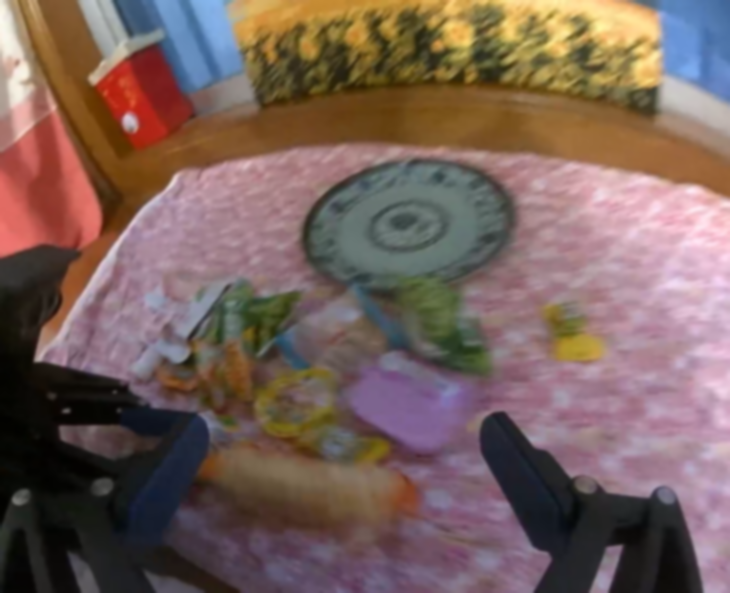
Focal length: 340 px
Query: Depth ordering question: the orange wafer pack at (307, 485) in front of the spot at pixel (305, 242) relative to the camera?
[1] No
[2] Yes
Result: [2] Yes
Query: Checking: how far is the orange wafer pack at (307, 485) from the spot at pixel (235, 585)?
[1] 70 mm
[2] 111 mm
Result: [1] 70 mm
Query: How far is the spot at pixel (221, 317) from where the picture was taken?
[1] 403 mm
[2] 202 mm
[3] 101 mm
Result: [2] 202 mm
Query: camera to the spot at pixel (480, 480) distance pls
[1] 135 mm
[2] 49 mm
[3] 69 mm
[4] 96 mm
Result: [1] 135 mm
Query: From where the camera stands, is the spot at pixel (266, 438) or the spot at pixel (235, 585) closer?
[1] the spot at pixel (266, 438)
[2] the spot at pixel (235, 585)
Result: [2] the spot at pixel (235, 585)
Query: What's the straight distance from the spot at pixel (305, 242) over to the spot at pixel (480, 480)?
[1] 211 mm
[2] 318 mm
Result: [1] 211 mm
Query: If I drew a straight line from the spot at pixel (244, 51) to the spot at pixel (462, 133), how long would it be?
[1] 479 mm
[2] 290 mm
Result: [2] 290 mm
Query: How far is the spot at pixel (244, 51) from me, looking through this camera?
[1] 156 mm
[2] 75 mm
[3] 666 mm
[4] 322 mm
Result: [4] 322 mm
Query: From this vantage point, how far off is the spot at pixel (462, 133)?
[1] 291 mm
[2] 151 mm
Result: [1] 291 mm
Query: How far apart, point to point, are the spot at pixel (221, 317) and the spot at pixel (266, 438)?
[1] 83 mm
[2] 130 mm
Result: [1] 83 mm
